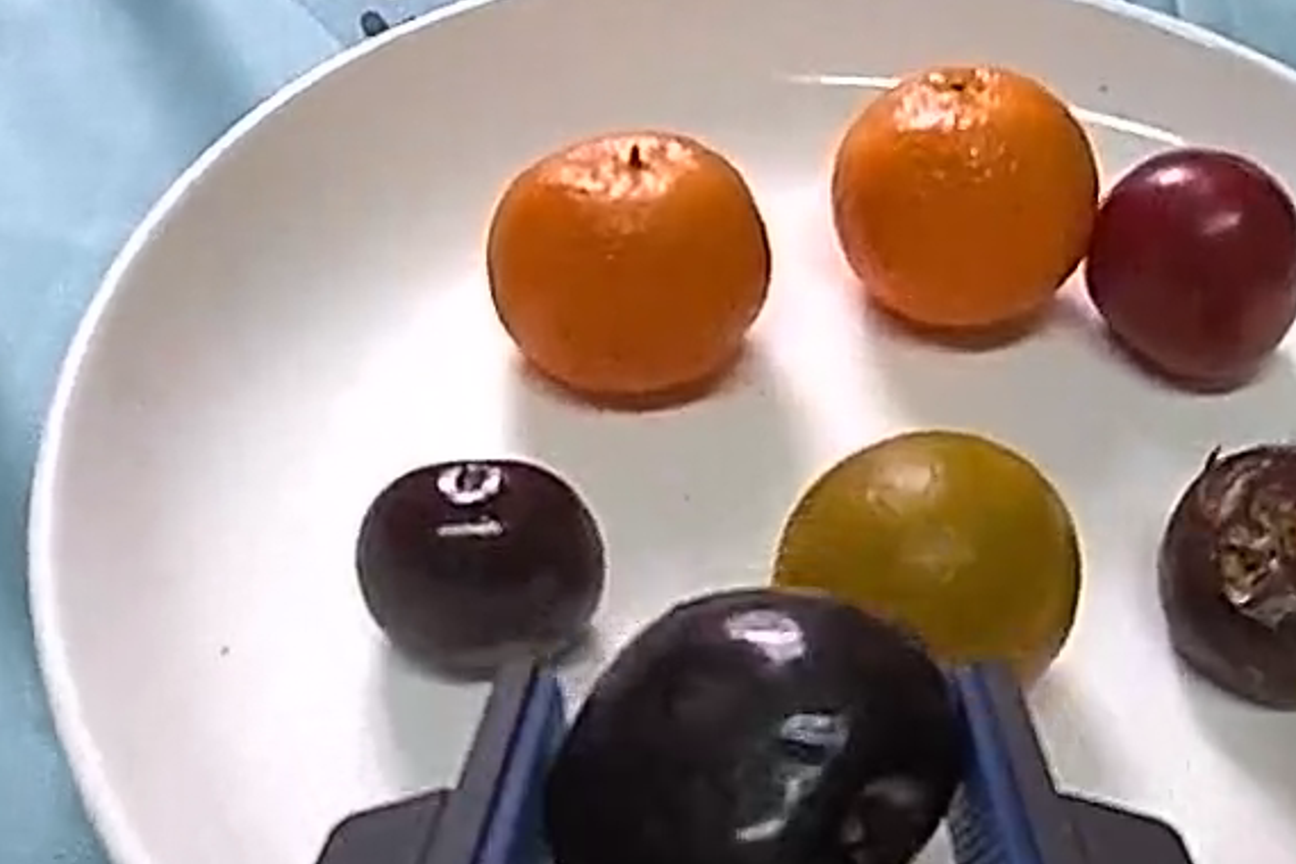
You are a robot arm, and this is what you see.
Prompt: To make the dark round fruit at [476, 562]'s bounding box enclose the large dark fruit at [742, 787] as well, do you extend it on the right or left side?
Response: right

Prompt: Suppose a depth-based mist overlay is applied to the picture. Which of the large dark fruit at [742, 787] or the dark round fruit at [476, 562] would be hidden less by the mist?
Response: the large dark fruit

Prompt: Is the x-value of the dark round fruit at [476, 562] larger than that of the large dark fruit at [742, 787] in the image?
Response: no

